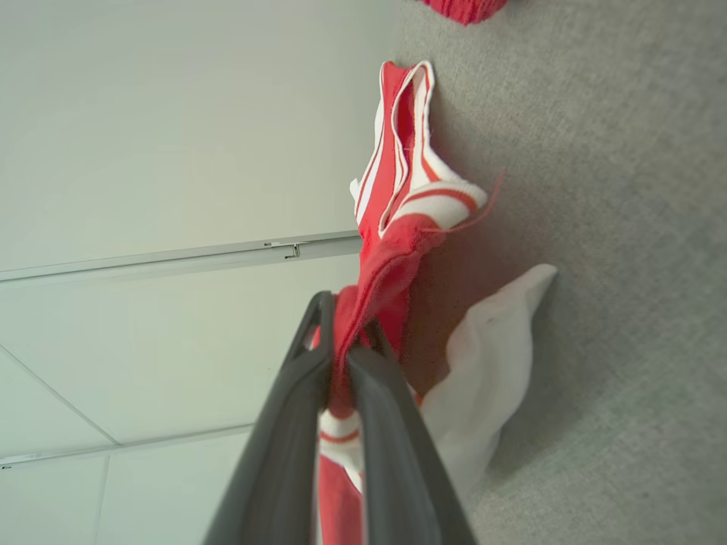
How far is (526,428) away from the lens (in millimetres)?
173

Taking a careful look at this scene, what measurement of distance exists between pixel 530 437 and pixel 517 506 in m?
0.05

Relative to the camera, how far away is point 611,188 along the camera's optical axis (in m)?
0.12

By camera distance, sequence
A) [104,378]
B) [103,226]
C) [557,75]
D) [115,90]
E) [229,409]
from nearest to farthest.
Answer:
1. [557,75]
2. [115,90]
3. [103,226]
4. [104,378]
5. [229,409]

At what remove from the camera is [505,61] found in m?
0.15

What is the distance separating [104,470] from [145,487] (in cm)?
13.3

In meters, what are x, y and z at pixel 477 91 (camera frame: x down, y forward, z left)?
(-0.080, 0.170, -0.050)

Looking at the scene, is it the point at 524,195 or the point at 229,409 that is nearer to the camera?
the point at 524,195

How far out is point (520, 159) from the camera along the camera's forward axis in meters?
0.15

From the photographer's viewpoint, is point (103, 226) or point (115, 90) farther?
point (103, 226)

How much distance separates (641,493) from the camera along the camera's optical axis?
124 millimetres

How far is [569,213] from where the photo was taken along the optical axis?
0.437 feet

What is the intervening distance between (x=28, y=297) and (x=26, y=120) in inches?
13.08

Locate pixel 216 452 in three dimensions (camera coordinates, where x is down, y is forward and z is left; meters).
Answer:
(0.550, 1.099, 0.445)

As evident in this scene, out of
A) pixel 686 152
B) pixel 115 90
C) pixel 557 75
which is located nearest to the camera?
pixel 686 152

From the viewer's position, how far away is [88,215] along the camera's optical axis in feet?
1.84

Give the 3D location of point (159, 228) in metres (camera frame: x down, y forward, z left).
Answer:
(-0.077, 0.617, 0.353)

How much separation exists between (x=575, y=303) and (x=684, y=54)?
0.253 feet

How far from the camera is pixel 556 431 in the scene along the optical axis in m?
0.16

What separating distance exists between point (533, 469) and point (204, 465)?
1156mm

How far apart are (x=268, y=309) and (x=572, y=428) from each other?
735mm

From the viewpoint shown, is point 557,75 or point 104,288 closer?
point 557,75

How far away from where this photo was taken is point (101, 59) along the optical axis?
0.43 m
